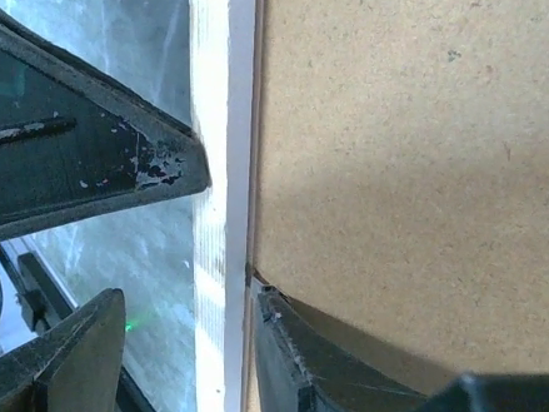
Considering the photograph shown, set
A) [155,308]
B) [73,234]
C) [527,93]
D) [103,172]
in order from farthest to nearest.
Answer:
[73,234] > [155,308] > [103,172] > [527,93]

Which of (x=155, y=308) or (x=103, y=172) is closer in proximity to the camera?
(x=103, y=172)

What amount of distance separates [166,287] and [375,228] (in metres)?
0.130

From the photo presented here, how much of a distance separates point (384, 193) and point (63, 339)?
0.071 metres

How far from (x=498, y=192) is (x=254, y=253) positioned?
2.77 inches

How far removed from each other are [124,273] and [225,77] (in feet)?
0.529

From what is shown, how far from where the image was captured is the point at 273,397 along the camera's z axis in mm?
105

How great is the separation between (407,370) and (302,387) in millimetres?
48

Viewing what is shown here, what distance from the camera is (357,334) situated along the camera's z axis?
0.130 metres

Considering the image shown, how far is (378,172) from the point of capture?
0.115 m

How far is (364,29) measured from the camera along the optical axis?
108 mm

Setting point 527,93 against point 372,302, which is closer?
point 527,93

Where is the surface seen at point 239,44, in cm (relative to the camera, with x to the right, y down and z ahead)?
(-0.8, -3.6, 12.4)

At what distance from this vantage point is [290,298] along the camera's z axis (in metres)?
0.145

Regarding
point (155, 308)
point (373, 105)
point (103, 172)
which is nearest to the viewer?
point (373, 105)

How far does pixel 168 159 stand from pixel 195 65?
0.024 meters

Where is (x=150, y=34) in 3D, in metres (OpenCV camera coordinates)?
(-0.042, -0.058, 0.182)

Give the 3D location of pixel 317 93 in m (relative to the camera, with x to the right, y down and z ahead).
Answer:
(0.009, -0.024, 0.120)

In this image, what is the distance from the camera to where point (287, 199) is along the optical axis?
0.446 feet

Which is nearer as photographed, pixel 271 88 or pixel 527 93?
pixel 527 93

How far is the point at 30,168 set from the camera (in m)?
0.131

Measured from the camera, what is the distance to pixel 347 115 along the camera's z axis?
0.382 feet

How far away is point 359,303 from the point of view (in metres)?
0.127
